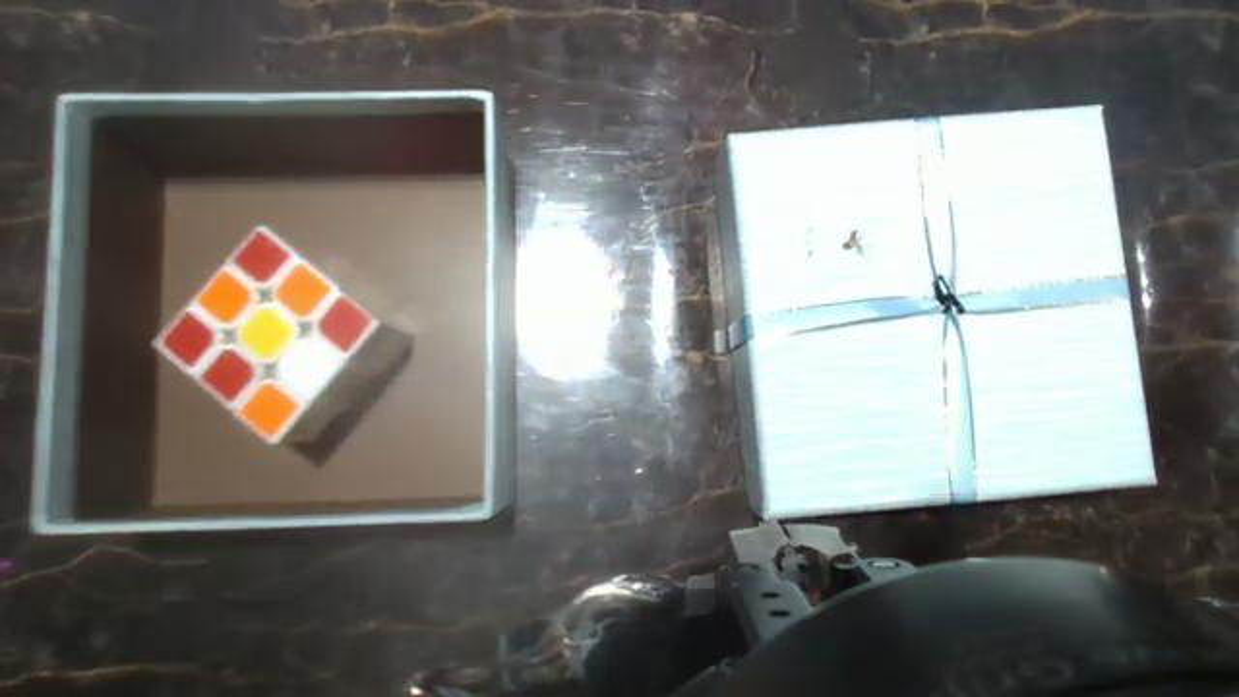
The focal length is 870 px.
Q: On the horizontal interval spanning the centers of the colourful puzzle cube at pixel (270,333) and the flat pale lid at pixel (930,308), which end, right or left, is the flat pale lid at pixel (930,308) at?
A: right
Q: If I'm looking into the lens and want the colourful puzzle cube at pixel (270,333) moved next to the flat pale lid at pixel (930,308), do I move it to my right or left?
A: left
